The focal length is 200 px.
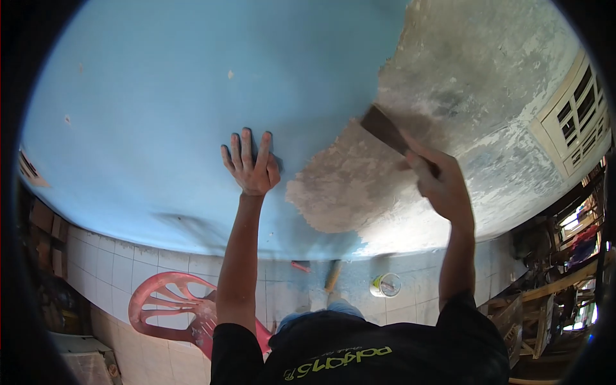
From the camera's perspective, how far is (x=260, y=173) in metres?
0.348

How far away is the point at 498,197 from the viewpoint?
23.85 inches

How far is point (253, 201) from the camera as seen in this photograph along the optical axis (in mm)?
384

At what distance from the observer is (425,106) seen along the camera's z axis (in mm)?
249

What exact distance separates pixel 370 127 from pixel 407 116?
0.215 feet

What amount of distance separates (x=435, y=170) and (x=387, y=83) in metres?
0.132

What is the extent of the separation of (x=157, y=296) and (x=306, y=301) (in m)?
1.175

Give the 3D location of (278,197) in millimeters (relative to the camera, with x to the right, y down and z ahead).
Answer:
(-105, 2, 506)

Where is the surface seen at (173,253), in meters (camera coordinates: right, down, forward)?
(-1.159, 0.456, 1.220)

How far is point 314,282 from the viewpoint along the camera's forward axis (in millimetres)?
1311

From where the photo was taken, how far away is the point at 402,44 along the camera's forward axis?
0.164m

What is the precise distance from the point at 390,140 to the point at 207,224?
715 millimetres

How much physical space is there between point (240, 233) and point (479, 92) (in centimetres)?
49.1

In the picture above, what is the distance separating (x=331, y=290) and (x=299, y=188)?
109.1 cm

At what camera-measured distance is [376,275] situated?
1.411m

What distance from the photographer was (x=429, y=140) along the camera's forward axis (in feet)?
1.052

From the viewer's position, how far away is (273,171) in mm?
358

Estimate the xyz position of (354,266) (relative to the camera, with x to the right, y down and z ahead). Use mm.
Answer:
(271, 522, 1411)
